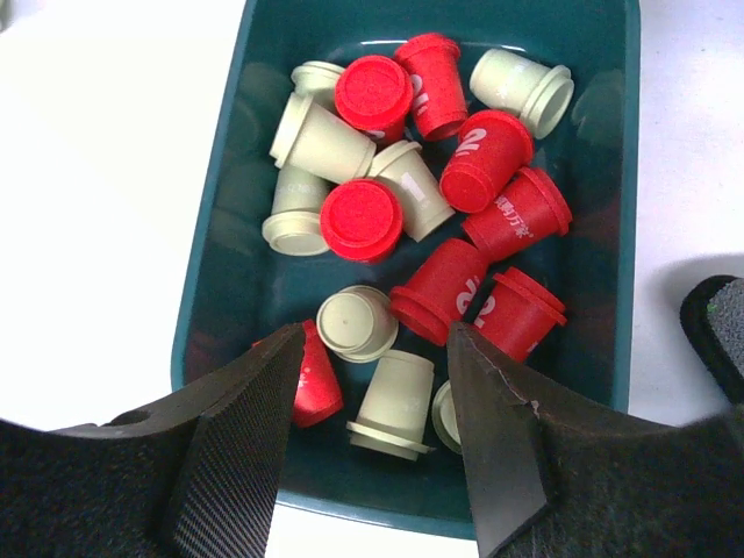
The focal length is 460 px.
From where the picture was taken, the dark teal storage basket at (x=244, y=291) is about 214mm away.
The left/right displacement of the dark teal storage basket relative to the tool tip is 56mm to the left.
